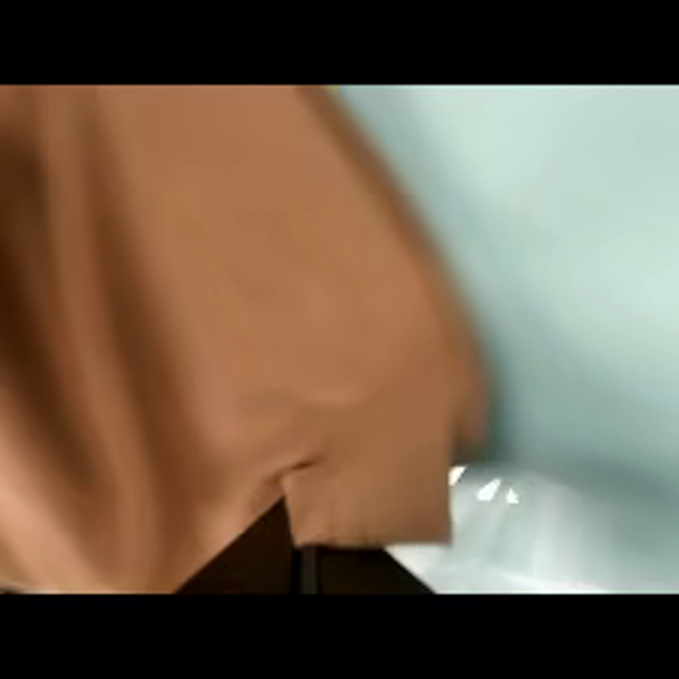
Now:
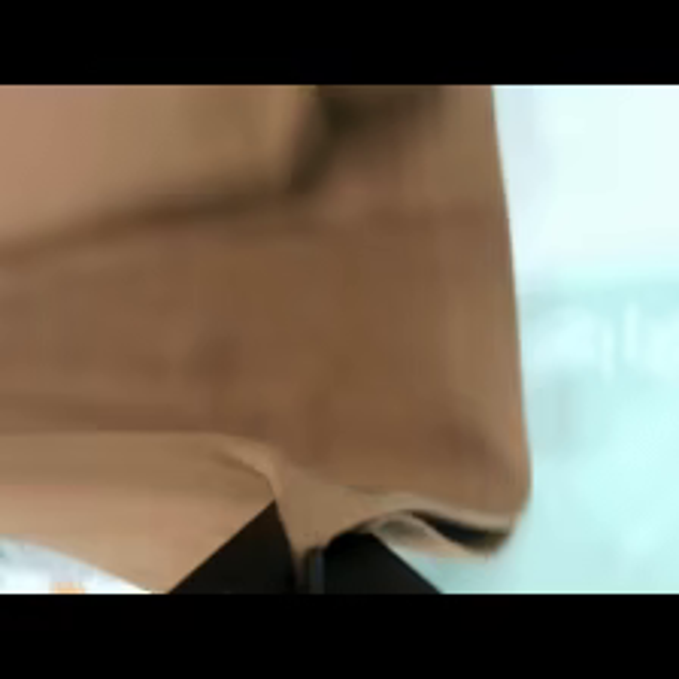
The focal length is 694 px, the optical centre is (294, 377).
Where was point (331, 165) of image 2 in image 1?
out of view
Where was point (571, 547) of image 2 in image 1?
out of view
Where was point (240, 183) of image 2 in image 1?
out of view
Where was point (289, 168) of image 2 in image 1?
out of view
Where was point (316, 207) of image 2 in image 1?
out of view
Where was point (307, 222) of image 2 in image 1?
out of view
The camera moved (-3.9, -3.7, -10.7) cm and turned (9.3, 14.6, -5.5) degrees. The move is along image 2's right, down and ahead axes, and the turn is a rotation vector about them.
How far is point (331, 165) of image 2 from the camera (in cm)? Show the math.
In image 1: out of view, so can't triangulate
Depth ≈ 19.1 cm
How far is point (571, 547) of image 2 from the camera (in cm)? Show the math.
In image 1: out of view, so can't triangulate
Depth ≈ 19.5 cm
